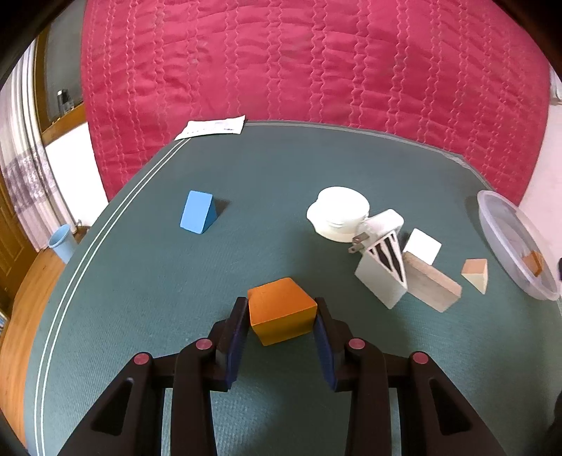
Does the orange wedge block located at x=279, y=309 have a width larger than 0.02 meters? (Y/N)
Y
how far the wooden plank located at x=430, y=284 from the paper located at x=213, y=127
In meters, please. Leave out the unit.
0.472
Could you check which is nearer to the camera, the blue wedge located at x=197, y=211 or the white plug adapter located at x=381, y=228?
white plug adapter
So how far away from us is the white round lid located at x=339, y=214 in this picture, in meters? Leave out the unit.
0.181
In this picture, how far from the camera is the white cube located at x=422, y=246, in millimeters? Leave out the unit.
158
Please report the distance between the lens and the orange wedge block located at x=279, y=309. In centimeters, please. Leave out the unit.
10.1
